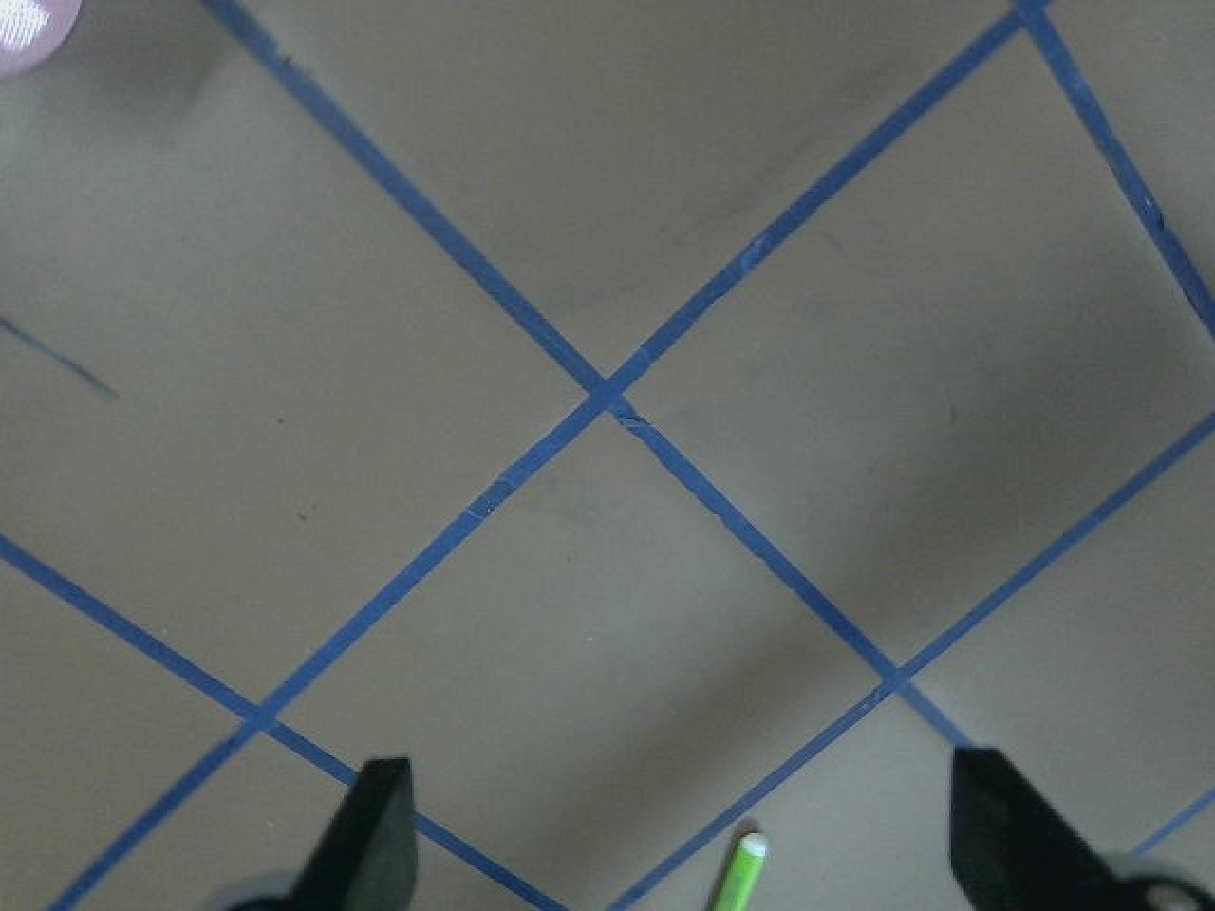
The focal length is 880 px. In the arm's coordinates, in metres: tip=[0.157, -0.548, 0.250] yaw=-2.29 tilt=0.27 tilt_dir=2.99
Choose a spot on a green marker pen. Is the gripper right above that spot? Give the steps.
Green marker pen: pixel (748, 858)
Where the gripper would land: (552, 399)
Error right in the image: about 0.100 m
Error up in the image: about -0.280 m
Image right, in the arm's axes = (cos(yaw), sin(yaw)) = (cos(-2.29), sin(-2.29)) = (-0.659, -0.752)
Image up, in the arm's axes = (-sin(yaw), cos(yaw)) = (0.752, -0.659)
Move = error right * image right + error up * image up = 0.100 * (-0.659, -0.752) + (-0.280) * (0.752, -0.659) = (-0.276, 0.109) m
New position = tip + move = (0.157, -0.548) + (-0.276, 0.109) = (-0.119, -0.439) m
Distance to move = sqrt((-0.276)^2 + 0.109^2) = 0.297 m
Lined up (within 0.02 m)? 0.297 >= 0.02, so no
